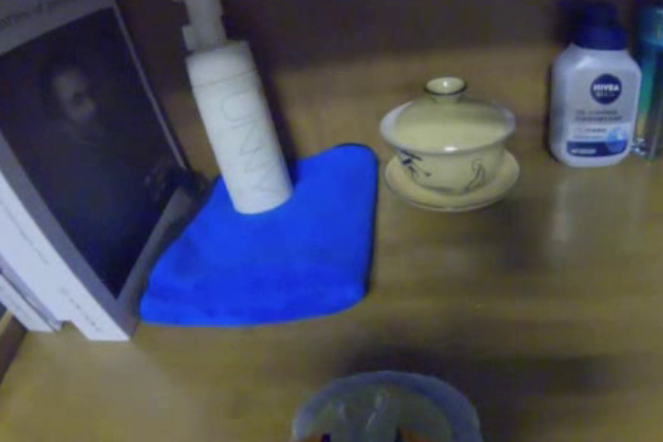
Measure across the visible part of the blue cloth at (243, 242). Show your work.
Real size ≈ 12.7 cm
Endpoints: (164, 254), (372, 224)
Size in the image = sqrt((372 - 164)^2 + (254 - 224)^2) = 210 px
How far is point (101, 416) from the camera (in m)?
0.205
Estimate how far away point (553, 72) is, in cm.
27.8
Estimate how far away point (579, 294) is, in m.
0.226
